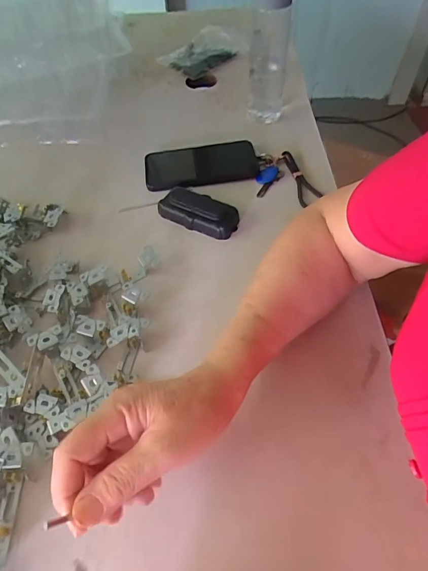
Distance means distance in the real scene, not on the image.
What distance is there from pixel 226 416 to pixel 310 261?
6.73 inches

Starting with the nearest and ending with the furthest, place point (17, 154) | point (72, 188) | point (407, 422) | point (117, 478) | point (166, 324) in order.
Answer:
point (117, 478)
point (407, 422)
point (166, 324)
point (17, 154)
point (72, 188)

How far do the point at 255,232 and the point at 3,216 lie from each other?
335 mm

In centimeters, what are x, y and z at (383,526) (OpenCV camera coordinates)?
(13.6, 19.3, 30.0)

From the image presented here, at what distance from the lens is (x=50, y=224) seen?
485 mm

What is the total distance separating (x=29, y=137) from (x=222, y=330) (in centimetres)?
37.6

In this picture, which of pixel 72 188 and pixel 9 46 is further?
pixel 72 188

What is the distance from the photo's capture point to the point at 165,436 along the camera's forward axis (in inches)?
9.69

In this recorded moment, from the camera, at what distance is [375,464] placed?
0.330 metres

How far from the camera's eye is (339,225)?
0.372 metres

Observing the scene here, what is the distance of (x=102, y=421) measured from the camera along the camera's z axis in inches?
9.80

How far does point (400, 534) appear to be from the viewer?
0.296 metres

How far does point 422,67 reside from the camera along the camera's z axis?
178.3 centimetres

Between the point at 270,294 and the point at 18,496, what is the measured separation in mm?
280

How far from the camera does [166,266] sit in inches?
18.46

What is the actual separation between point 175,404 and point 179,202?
0.315m

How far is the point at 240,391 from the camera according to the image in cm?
28.6

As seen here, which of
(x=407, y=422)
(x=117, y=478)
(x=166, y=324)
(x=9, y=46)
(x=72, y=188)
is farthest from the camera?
(x=72, y=188)

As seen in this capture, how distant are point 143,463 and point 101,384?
13.3cm

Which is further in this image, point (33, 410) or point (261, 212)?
point (261, 212)

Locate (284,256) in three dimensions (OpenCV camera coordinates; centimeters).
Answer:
(7.0, -2.9, 37.3)

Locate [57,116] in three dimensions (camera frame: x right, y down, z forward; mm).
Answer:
(-207, -223, 496)

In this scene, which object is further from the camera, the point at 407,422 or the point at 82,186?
the point at 82,186
